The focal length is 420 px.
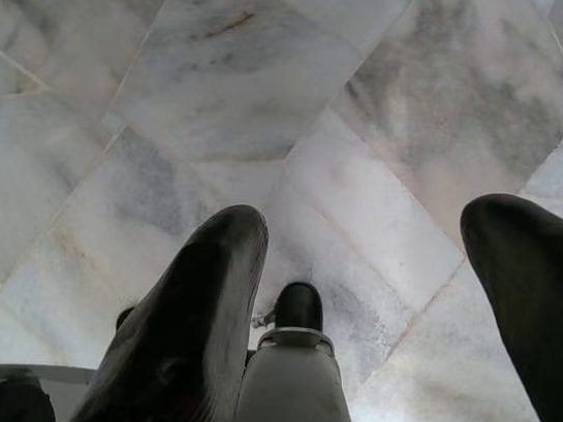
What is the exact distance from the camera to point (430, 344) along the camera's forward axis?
2.012 ft

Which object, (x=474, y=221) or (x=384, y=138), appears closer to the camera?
(x=474, y=221)

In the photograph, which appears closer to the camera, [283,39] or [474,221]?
[474,221]

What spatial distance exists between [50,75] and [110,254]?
31.6 cm

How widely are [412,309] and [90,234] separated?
51.8cm

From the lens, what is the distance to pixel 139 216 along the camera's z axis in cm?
67.2

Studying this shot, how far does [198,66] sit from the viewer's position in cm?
67.7

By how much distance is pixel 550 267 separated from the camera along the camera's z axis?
0.223 feet

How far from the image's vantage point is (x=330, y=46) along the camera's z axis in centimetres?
65.7

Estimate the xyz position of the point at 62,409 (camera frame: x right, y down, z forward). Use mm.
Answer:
(-183, 167, 357)

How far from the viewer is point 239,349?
8.0 cm

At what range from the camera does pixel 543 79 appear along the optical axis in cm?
62.1

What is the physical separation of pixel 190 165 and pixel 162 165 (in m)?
0.046

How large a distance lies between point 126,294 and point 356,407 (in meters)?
0.395

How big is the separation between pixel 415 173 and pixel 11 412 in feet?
1.814

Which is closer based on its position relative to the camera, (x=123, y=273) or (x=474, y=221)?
(x=474, y=221)

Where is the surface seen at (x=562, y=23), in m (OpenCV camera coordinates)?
(0.438, -0.293, 0.625)

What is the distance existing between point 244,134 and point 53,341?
446mm

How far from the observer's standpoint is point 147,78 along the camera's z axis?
27.00 inches

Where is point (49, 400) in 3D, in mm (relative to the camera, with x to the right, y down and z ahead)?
(-187, 153, 344)

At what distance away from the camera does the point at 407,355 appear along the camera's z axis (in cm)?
61.6
